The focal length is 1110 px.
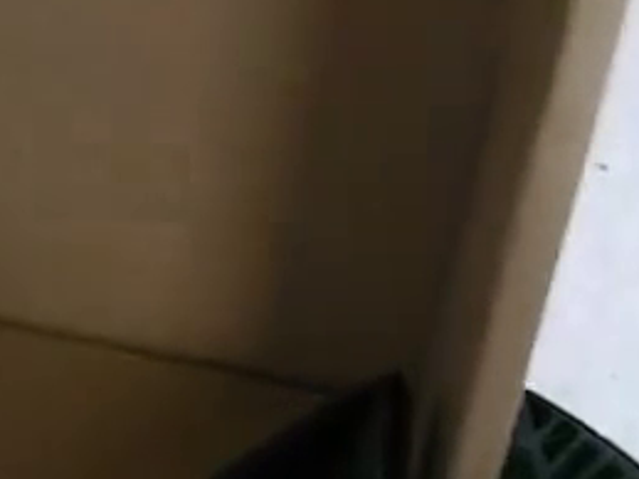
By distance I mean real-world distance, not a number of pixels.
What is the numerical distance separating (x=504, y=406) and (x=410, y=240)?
4.4 centimetres

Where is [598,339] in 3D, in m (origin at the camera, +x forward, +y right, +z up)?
(0.154, 0.039, -0.014)

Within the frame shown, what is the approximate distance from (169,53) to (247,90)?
0.011 meters

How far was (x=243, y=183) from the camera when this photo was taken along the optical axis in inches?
6.11

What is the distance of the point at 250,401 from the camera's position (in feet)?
0.527

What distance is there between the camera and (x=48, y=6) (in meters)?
0.152

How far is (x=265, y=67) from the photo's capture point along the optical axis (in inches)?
5.89

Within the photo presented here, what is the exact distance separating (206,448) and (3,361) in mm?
32

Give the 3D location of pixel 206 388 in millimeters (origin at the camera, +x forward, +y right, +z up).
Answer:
(162, -16, -21)

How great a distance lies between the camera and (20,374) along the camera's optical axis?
0.529 ft

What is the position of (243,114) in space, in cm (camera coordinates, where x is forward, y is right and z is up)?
(15.2, -1.0, 1.6)

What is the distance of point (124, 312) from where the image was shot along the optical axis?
16.4cm

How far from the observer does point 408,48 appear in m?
0.145

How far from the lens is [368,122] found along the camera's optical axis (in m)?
0.149

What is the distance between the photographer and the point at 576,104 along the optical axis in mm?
101

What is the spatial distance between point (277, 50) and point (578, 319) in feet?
0.181

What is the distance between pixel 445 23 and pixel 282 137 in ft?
0.087

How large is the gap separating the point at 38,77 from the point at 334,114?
1.53 inches
